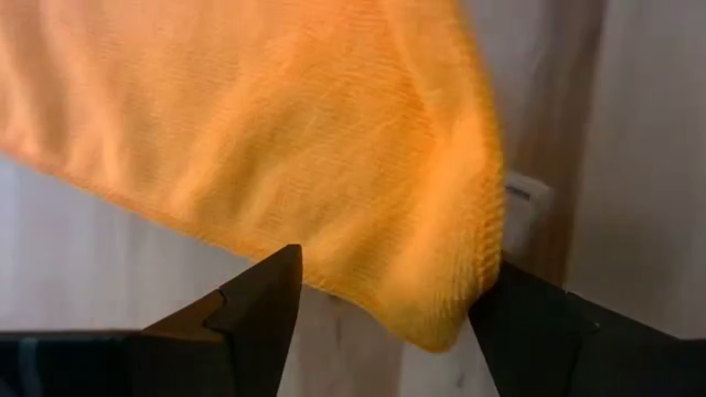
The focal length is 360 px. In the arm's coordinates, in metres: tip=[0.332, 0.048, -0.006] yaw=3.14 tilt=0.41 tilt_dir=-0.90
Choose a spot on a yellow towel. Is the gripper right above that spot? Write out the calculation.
Yellow towel: pixel (278, 121)
Going straight down, the gripper lands at: (388, 263)
Offset right in the image ≈ -0.036 m
Offset up in the image ≈ 0.045 m
Image right, in the arm's axes = (cos(yaw), sin(yaw)) = (cos(3.14), sin(3.14)) = (-1.000, 0.002)
Image up, in the arm's axes = (-sin(yaw), cos(yaw)) = (-0.002, -1.000)
Move = offset right × image right + offset up × image up = -0.036 × (-1.000, 0.002) + 0.045 × (-0.002, -1.000) = (0.036, -0.045) m
Goal = tip + move = (0.332, 0.048) + (0.036, -0.045) = (0.368, 0.003) m
Distance to move = √(0.036² + (-0.045)²) = 0.058 m
Lined up (within 0.02 m)? 0.058 ≥ 0.02, so no
